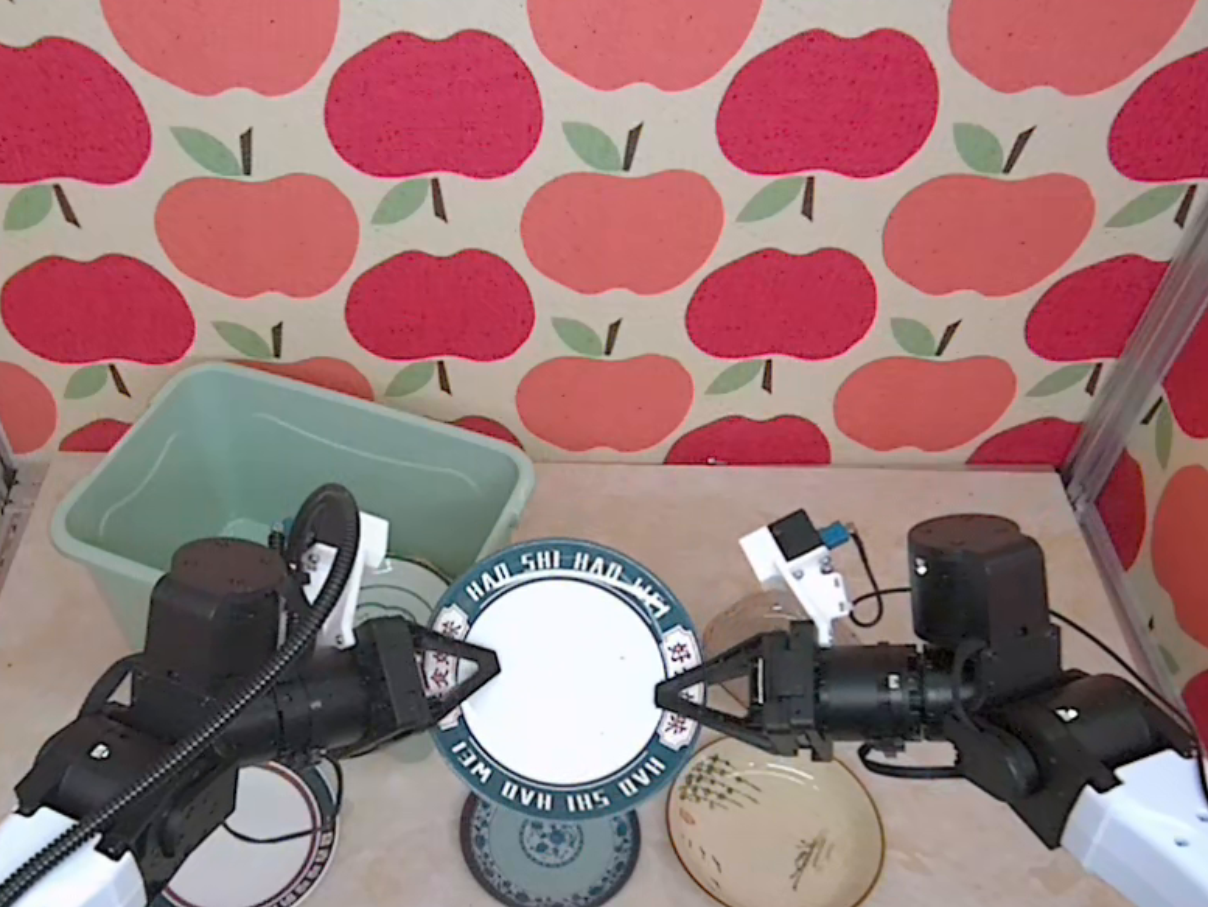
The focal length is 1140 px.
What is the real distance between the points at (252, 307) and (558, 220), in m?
0.31
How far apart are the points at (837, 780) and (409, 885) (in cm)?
37.1
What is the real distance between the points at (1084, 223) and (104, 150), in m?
0.88
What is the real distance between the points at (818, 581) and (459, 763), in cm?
24.7
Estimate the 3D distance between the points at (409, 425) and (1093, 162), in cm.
64.3
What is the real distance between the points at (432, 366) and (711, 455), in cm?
32.8
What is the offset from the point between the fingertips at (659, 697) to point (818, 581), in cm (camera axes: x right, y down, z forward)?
9.5, -7.4, -1.8
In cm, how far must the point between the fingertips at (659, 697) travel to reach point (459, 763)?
13.6
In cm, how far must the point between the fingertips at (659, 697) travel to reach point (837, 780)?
32.6
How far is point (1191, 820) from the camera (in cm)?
51.0
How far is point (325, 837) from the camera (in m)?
0.95
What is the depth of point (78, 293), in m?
1.10
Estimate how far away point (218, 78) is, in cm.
94.8
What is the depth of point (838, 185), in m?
1.03
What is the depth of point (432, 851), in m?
0.95
